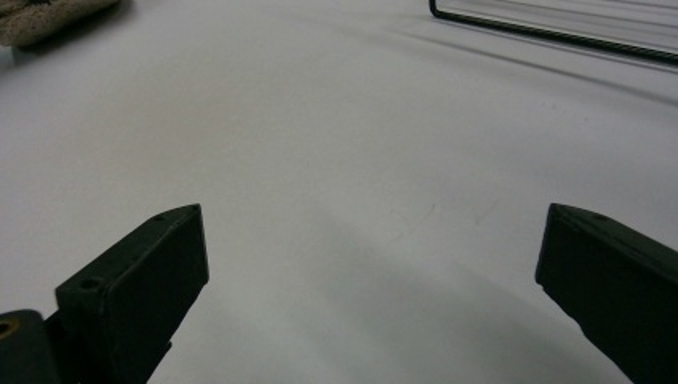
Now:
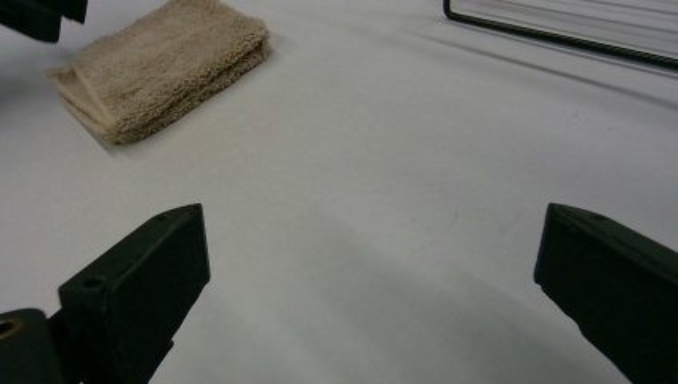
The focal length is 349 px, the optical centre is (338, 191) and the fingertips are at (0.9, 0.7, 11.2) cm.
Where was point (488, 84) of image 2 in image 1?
[472, 79]
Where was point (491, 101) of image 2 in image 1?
[474, 96]
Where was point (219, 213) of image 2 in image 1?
[209, 208]
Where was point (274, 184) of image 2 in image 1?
[261, 180]
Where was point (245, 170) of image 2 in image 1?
[234, 167]
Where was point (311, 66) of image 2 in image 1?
[298, 66]
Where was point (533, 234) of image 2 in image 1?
[512, 224]
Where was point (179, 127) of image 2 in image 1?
[171, 128]
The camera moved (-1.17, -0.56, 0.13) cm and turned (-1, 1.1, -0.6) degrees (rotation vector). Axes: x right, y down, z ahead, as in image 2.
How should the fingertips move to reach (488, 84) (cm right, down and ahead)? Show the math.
Match in image 1: (472, 79)
Lens distortion: small
Without the rotation = (472, 79) rotated by (1, -1.1, 0.6) degrees = (466, 74)
Parallax in x = 466 − 488 = -22 px
Pixels from centre = 466 − 338 = 128 px
Depth = (focal length × move right − pixels from centre × move ahead) / parallax = (349 × (-1.17) − 128 × 0.13) / (-22) = (-408.33 − 16.64) / (-22) = -424.97 / (-22) = 19.3 cm
Right of the camera = (x − centre x) × depth / focal length = (488 − 338) × 19.3 / 349 = 8.3 cm
Down from the camera = (y − centre y) × depth / focal length = (84 − 191) × 19.3 / 349 = -5.9 cm
Offset = (right, down, depth) − fingertips = (8.3, -5.9, 19.3) − (0.9, 0.7, 11.2) = (7.4, -6.6, 8.1) cm
Between the fingers? no
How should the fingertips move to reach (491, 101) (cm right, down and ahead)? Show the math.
Match in image 1: (474, 96)
Lens distortion: small
Without the rotation = (474, 96) rotated by (1, -1.1, 0.6) degrees = (468, 92)
Parallax in x = 468 − 491 = -23 px
Pixels from centre = 468 − 338 = 130 px
Depth = (focal length × move right − pixels from centre × move ahead) / parallax = (349 × (-1.17) − 130 × 0.13) / (-23) = (-408.33 − 16.9) / (-23) = -425.23 / (-23) = 18.5 cm
Right of the camera = (x − centre x) × depth / focal length = (491 − 338) × 18.5 / 349 = 8.1 cm
Down from the camera = (y − centre y) × depth / focal length = (101 − 191) × 18.5 / 349 = -4.8 cm
Offset = (right, down, depth) − fingertips = (8.1, -4.8, 18.5) − (0.9, 0.7, 11.2) = (7.2, -5.5, 7.3) cm
Between the fingers? no
